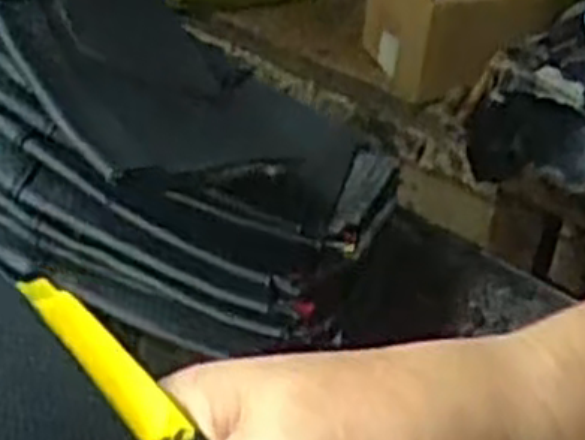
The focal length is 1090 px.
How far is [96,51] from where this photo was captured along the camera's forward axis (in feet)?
1.26

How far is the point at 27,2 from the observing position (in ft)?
1.27

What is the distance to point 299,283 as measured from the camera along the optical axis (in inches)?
13.83

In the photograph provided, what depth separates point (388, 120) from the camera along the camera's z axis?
108.6cm

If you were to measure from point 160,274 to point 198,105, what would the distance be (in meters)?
0.06

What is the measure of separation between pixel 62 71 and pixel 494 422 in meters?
0.21

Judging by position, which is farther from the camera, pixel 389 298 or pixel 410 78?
pixel 410 78

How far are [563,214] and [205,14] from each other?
1.902 ft

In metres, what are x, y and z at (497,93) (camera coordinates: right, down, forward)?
(0.141, -0.087, 0.764)

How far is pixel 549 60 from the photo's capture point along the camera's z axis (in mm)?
760

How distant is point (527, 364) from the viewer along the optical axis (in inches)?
9.24

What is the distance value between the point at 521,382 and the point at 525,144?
1.781 ft

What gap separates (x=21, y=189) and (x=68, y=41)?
0.06 meters

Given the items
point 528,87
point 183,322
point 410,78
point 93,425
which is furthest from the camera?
point 410,78

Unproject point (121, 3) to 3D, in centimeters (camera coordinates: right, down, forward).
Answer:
(-6.5, -8.2, 42.0)

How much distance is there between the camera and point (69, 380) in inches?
9.03

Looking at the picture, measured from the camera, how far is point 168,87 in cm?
38.8

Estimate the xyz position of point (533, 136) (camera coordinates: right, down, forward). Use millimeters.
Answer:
(163, -56, 750)

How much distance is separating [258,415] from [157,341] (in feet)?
0.56

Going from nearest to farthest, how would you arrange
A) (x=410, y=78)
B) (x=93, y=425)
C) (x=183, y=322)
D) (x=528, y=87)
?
(x=93, y=425) < (x=183, y=322) < (x=528, y=87) < (x=410, y=78)

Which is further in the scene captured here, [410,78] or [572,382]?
[410,78]

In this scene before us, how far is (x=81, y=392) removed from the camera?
22.9 centimetres

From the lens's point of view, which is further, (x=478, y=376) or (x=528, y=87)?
(x=528, y=87)
